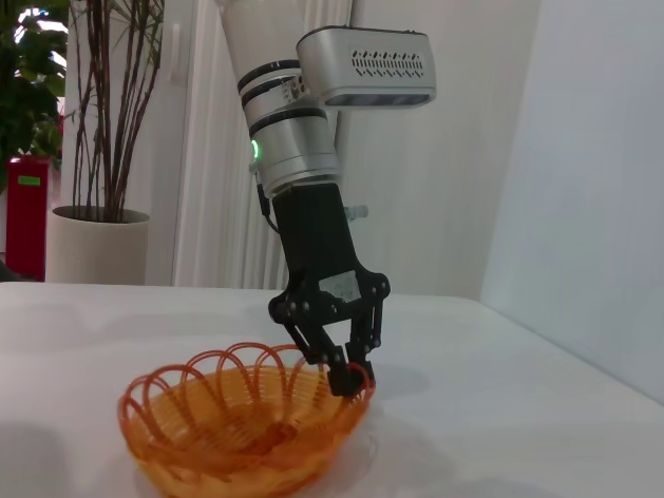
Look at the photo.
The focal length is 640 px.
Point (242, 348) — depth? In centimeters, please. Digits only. 59.9
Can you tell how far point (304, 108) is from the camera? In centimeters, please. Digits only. 41.6
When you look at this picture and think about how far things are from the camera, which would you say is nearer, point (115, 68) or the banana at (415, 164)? can't see any banana
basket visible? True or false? true
